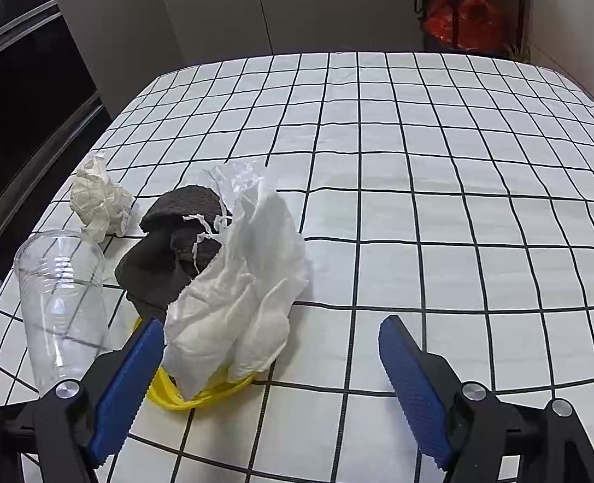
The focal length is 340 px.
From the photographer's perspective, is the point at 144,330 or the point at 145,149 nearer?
the point at 144,330

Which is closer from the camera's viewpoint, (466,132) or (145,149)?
(466,132)

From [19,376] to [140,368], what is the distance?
0.190 m

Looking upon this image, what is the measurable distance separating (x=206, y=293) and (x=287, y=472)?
92 millimetres

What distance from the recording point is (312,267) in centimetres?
20.2

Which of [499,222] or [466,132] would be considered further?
[466,132]

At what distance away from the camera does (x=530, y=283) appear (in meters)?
0.170

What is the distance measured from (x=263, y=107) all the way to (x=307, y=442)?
12.54 inches

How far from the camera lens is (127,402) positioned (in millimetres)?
74

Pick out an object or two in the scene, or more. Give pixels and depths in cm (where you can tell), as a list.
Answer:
- black grid (461,208): 21.6 cm
- crumpled white tissue (242,295): 13.1 cm
- dark grey rag (166,252)

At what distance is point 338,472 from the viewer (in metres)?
0.126

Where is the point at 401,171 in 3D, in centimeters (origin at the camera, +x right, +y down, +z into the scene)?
(8.1, -5.3, 24.7)

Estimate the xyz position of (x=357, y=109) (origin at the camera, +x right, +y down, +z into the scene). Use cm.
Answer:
(6.2, -13.1, 31.5)

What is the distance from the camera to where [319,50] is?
103.0cm

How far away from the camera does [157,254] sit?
0.163 meters

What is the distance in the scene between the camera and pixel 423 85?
33.7cm

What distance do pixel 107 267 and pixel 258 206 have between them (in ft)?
0.518

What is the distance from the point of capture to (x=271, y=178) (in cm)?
26.2
